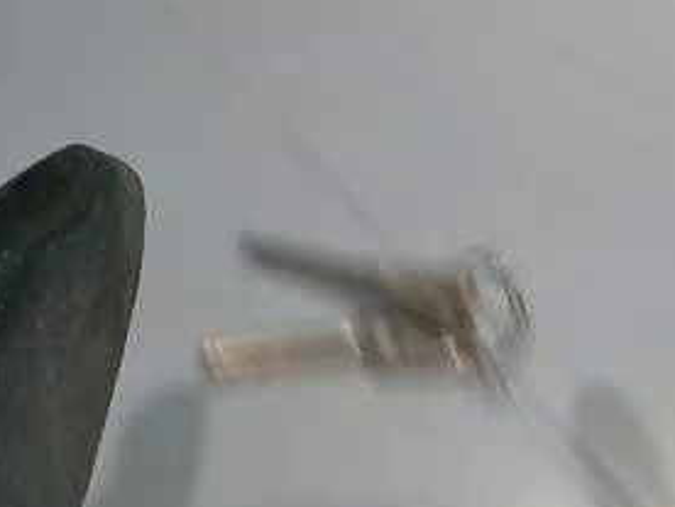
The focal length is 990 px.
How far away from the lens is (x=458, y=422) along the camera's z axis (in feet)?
0.62

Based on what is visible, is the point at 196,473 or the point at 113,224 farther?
the point at 196,473

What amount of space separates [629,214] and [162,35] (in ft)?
0.61

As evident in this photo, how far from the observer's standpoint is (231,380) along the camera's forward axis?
0.20 m

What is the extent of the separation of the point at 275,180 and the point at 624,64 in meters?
0.14

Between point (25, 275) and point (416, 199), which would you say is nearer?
point (25, 275)

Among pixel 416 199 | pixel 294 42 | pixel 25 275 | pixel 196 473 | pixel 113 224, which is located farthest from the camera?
pixel 294 42

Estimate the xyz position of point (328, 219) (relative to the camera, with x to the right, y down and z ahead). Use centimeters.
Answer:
(-0.2, -0.9, 24.7)

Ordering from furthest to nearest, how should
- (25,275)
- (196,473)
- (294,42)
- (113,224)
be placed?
(294,42) → (196,473) → (113,224) → (25,275)

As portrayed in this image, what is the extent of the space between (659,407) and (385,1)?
23.5cm

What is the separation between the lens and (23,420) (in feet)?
0.24

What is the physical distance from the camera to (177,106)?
30.3cm

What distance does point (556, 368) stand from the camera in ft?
0.66

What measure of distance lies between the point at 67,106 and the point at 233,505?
16.8 cm

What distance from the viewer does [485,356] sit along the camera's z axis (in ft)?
0.67

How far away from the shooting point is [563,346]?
0.21 meters

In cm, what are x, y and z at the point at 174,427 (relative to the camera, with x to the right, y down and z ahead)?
(-3.0, 3.2, 19.1)

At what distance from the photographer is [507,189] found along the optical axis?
26.0 cm

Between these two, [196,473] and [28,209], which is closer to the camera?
[28,209]

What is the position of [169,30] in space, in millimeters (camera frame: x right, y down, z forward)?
(-61, -81, 358)

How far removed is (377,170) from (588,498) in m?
0.12

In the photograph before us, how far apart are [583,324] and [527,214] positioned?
45 millimetres

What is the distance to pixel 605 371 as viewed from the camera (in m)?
0.20
